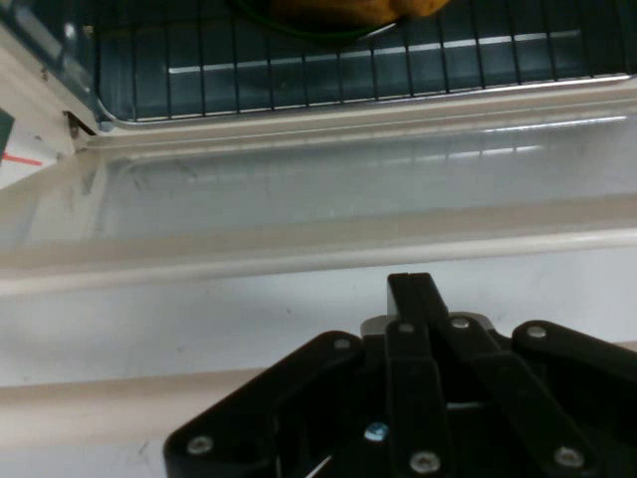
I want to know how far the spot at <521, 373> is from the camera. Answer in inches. 4.6
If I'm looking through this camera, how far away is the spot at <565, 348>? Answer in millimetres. 138
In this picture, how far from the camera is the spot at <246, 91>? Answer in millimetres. 458
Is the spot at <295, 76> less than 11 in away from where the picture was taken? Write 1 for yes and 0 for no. 0
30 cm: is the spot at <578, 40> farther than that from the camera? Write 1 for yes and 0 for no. 1
